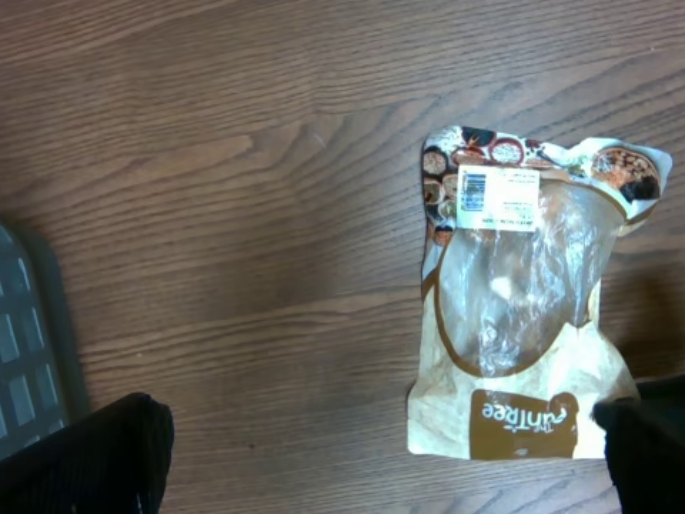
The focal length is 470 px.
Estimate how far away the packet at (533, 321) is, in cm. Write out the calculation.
Physical span ~ 19.8 cm
Edges: (523, 457), (548, 144)
Apparent span = sqrt((548 - 523)**2 + (457 - 144)**2) = 314 px
Distance = focal length * physical span / apparent span = 470 * 19.8 / 314 = 29.6 cm
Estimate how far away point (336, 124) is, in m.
0.32
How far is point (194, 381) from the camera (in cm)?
33.2
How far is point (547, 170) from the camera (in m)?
0.28
